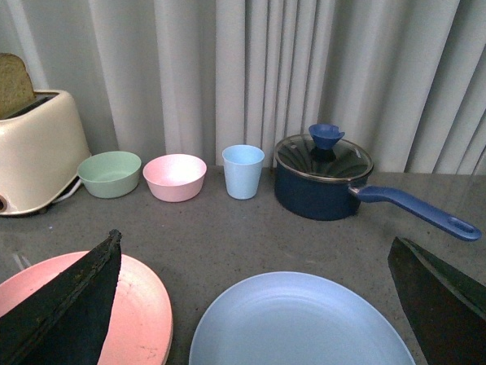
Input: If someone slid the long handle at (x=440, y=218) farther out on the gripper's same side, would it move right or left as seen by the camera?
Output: Right.
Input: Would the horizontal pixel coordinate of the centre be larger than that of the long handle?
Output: No.
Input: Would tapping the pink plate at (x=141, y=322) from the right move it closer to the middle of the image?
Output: No.
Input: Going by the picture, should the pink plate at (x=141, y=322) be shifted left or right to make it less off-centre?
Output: Right.
